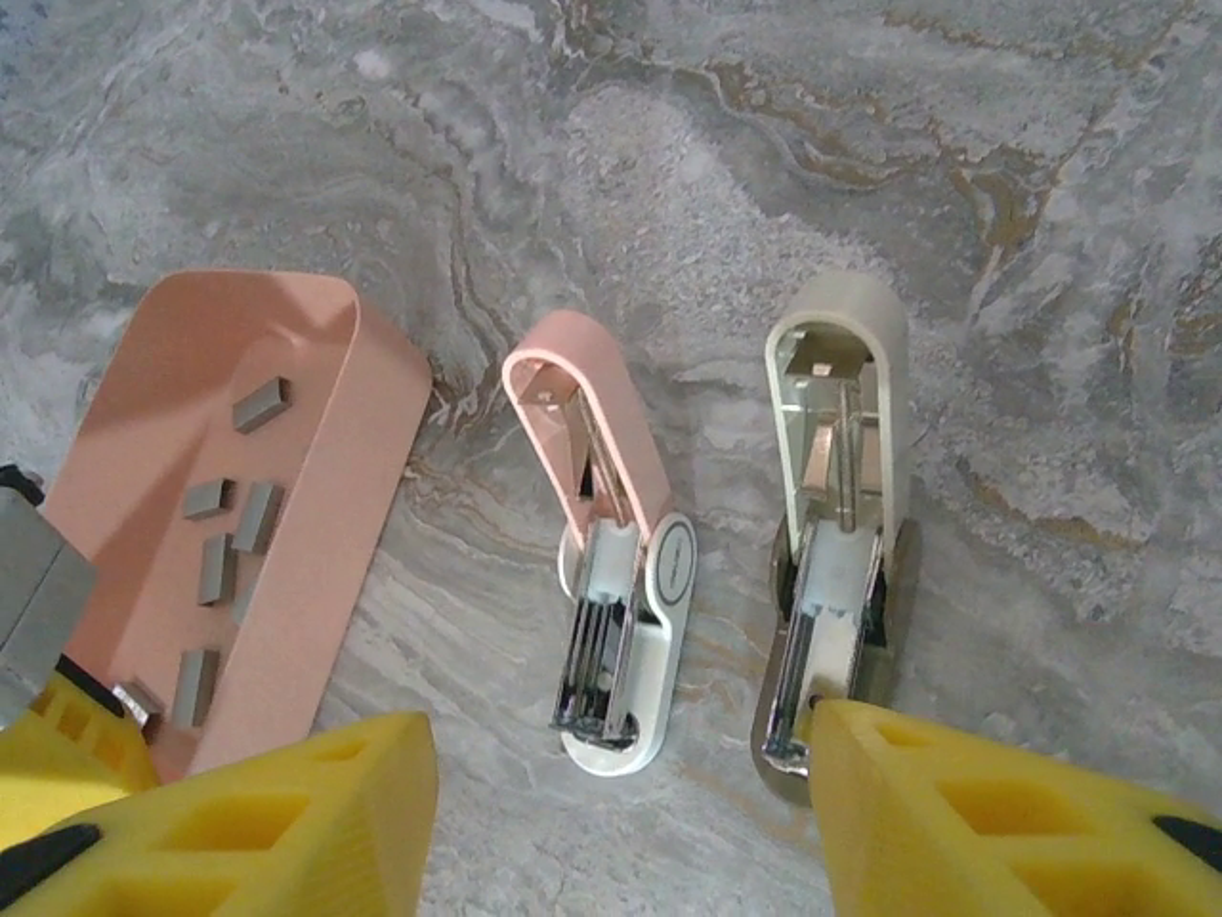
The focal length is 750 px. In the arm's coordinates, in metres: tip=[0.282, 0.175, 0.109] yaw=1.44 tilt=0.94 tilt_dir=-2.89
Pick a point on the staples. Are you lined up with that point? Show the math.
Staples: at (252, 516)
Spot straight below the gripper: (787, 755)
Offset right in the picture: about -0.191 m
Offset up in the picture: about 0.088 m
Picture right, in the arm's axes = (cos(yaw), sin(yaw)) = (cos(1.44), sin(1.44)) = (0.130, 0.991)
Picture up, in the arm's axes = (-sin(yaw), cos(yaw)) = (-0.991, 0.130)
Move = offset right * picture right + offset up * picture up = -0.191 * (0.130, 0.991) + 0.088 * (-0.991, 0.130) = (-0.112, -0.178) m
Goal = tip + move = (0.282, 0.175) + (-0.112, -0.178) = (0.170, -0.003) m
Distance to move = sqrt((-0.112)^2 + (-0.178)^2) = 0.210 m
Lined up (within 0.02 m)? 0.210 >= 0.02, so no
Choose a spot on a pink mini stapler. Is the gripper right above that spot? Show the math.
Pink mini stapler: at (611, 574)
Spot straight below the gripper: (787, 755)
Offset right in the picture: about -0.038 m
Offset up in the picture: about 0.043 m
Picture right, in the arm's axes = (cos(yaw), sin(yaw)) = (cos(1.44), sin(1.44)) = (0.130, 0.991)
Picture up, in the arm's axes = (-sin(yaw), cos(yaw)) = (-0.991, 0.130)
Move = offset right * picture right + offset up * picture up = -0.038 * (0.130, 0.991) + 0.043 * (-0.991, 0.130) = (-0.048, -0.032) m
Goal = tip + move = (0.282, 0.175) + (-0.048, -0.032) = (0.234, 0.143) m
Distance to move = sqrt((-0.048)^2 + (-0.032)^2) = 0.058 m
Lined up (within 0.02 m)? 0.058 >= 0.02, so no
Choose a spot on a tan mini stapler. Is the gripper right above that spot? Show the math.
Tan mini stapler: at (835, 497)
Spot straight below the gripper: (787, 755)
Offset right in the picture: about 0.020 m
Offset up in the picture: about 0.050 m
Picture right, in the arm's axes = (cos(yaw), sin(yaw)) = (cos(1.44), sin(1.44)) = (0.130, 0.991)
Picture up, in the arm's axes = (-sin(yaw), cos(yaw)) = (-0.991, 0.130)
Move = offset right * picture right + offset up * picture up = 0.020 * (0.130, 0.991) + 0.050 * (-0.991, 0.130) = (-0.047, 0.026) m
Goal = tip + move = (0.282, 0.175) + (-0.047, 0.026) = (0.235, 0.201) m
Distance to move = sqrt((-0.047)^2 + 0.026^2) = 0.054 m
Lined up (within 0.02 m)? 0.054 >= 0.02, so no
